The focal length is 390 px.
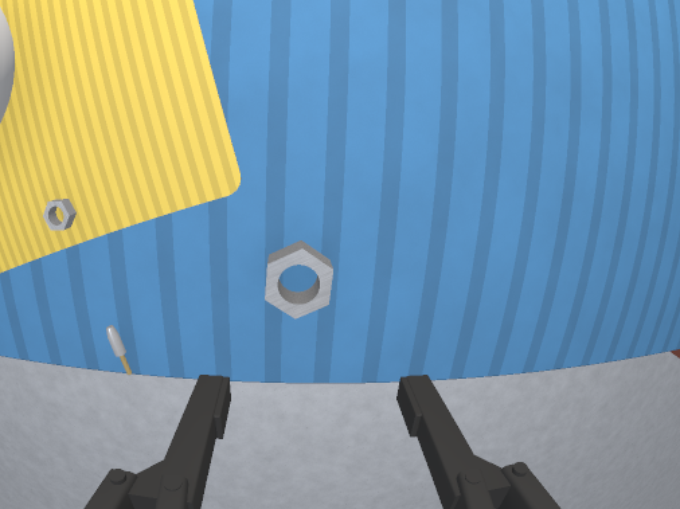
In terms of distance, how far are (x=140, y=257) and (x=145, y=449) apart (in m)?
1.27

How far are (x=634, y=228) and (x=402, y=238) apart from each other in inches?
8.72

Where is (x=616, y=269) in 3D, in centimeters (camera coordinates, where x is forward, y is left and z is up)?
(28.2, -24.2, -1.0)

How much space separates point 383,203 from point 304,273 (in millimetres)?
67

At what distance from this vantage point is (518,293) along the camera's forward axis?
27.2 centimetres

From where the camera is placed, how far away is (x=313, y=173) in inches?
9.03

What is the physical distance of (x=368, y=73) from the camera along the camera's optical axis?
217mm

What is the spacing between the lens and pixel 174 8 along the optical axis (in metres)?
0.19

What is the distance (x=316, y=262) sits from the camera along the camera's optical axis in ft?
0.73

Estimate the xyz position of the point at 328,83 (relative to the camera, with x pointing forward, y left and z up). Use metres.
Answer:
(0.215, 0.005, 0.101)

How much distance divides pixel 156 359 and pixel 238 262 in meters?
0.10

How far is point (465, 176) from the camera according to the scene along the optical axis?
0.794 feet

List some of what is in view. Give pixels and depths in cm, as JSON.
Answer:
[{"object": "plug", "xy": [117, 347], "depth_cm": 23.4}, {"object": "nut", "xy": [299, 298], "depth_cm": 23.8}]

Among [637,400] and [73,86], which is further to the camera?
[637,400]

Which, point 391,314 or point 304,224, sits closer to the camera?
point 304,224

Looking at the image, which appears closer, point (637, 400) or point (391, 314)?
point (391, 314)

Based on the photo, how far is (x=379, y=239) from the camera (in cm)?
24.6

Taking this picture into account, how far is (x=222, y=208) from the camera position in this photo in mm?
228
